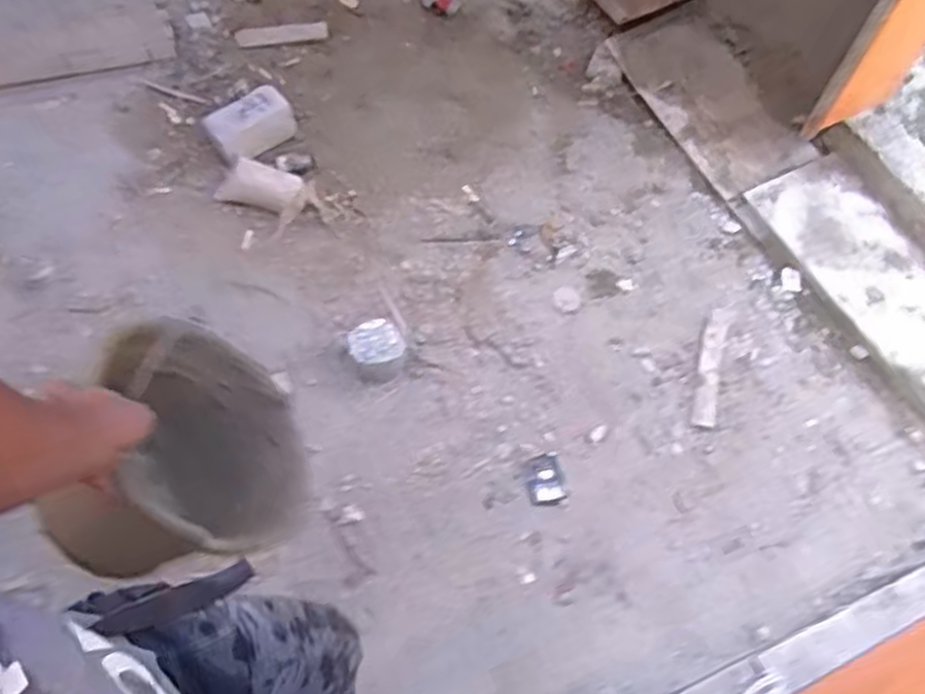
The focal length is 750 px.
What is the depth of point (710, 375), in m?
1.684
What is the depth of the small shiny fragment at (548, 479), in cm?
153.6
